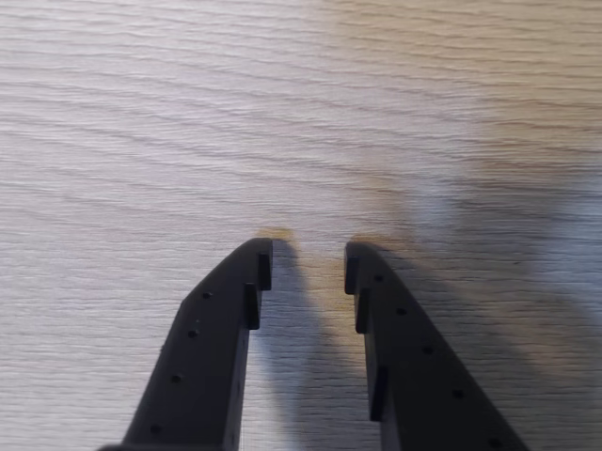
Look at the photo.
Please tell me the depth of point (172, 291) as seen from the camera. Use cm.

Around 13.0 cm.

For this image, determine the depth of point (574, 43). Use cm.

Around 10.2 cm.

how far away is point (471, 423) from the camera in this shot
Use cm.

Around 6.2 cm.

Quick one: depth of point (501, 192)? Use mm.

Around 114 mm.

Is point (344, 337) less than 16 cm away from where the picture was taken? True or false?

True.

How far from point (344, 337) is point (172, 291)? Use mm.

Around 56 mm.

